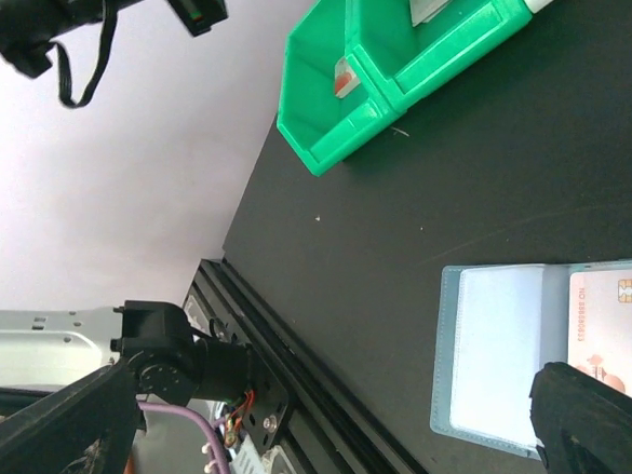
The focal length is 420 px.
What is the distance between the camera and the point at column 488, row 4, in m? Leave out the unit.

0.286

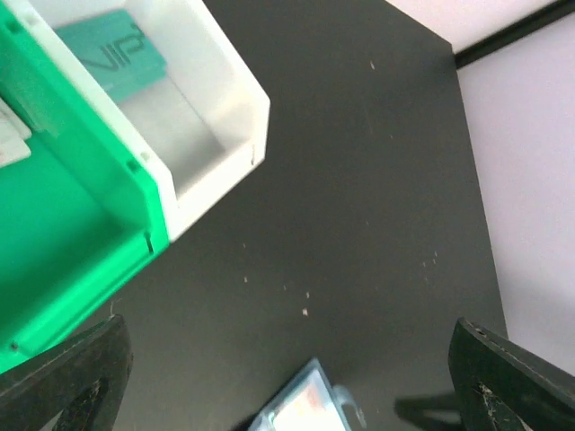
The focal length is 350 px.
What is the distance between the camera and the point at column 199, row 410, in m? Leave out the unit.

0.282

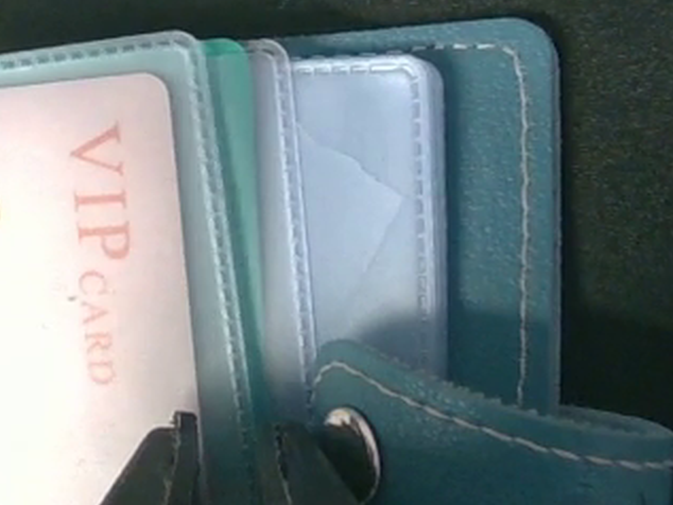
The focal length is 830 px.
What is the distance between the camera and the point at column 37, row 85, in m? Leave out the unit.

0.089

